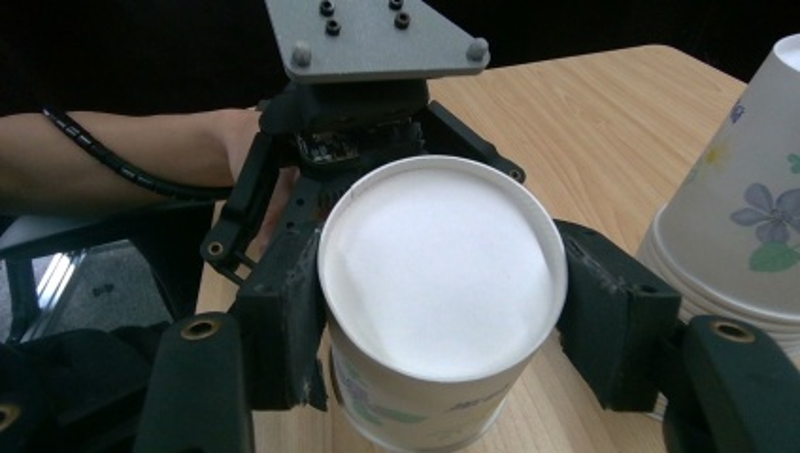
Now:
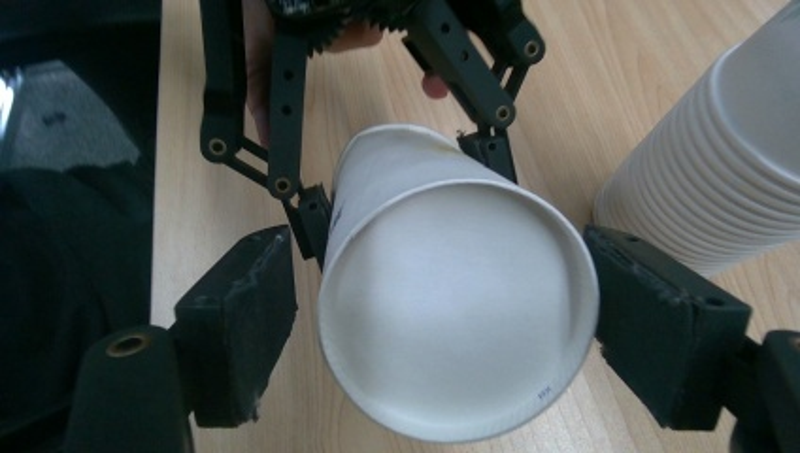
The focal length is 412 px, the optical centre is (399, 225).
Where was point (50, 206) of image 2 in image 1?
[89, 364]
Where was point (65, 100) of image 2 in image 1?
[116, 273]
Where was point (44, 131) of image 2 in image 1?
[91, 301]
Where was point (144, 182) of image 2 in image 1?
hidden
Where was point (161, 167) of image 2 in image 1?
hidden
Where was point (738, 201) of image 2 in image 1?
hidden
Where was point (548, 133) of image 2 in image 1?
hidden
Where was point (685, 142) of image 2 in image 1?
hidden
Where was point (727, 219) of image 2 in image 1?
hidden
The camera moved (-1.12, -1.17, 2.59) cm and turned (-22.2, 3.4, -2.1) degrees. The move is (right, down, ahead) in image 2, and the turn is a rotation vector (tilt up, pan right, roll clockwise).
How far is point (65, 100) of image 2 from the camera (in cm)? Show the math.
Same point in image 1: (116, 273)
Lens distortion: small
Corrected for the turn = (116, 273) rotated by (22.2, -3.4, 2.1) degrees = (68, 97)
Shift in x = 68 - 65 = 3 px, too small to triangulate
Depth ~ 108.7 cm
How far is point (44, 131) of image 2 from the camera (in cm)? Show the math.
Same point in image 1: (91, 301)
Lens distortion: small
Corrected for the turn = (91, 301) rotated by (22.2, -3.4, 2.1) degrees = (48, 126)
Shift in y = 126 - 131 = -5 px, too small to triangulate
Depth ~ 105.0 cm
